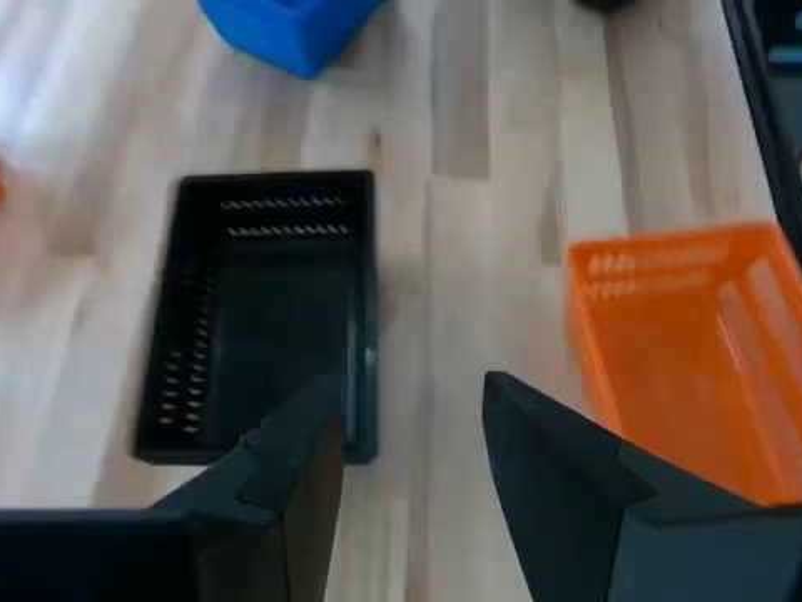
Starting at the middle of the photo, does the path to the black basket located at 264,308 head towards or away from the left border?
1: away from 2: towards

2

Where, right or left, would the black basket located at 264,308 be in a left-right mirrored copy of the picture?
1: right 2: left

1

